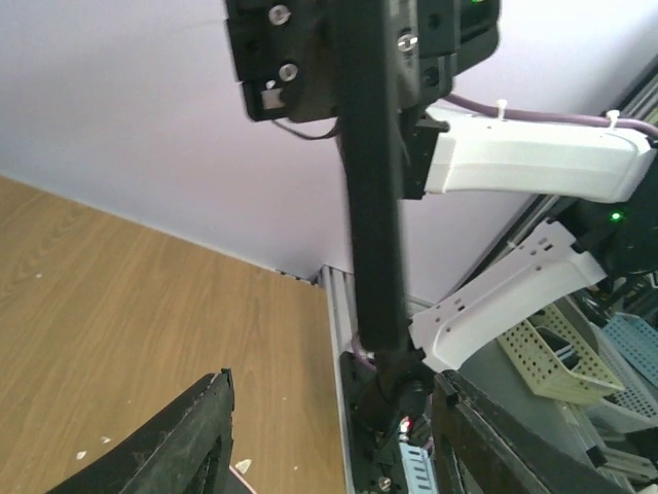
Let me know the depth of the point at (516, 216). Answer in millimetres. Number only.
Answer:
743
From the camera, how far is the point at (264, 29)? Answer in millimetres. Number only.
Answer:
176
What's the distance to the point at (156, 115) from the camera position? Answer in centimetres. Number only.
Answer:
59.0
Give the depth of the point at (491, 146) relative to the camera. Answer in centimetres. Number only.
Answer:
29.6
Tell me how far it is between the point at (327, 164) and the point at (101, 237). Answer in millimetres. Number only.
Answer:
353
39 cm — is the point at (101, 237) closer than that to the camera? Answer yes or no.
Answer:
no
